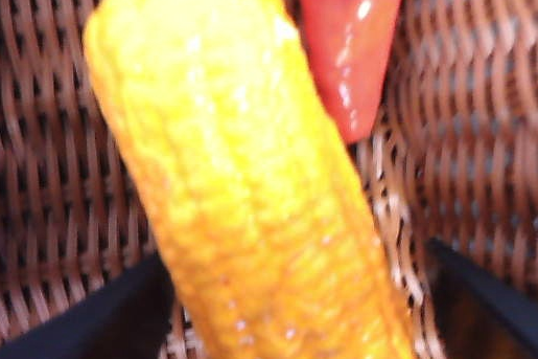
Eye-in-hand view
Query: With x increasing rightward, is the step dx from the image centre to the brown wicker basket at (496, 154) positive?
Result: yes
Query: With pixel x increasing to the right, is the brown wicker basket at (496, 154)'s x-coordinate minus the image centre's x positive or negative?
Result: positive
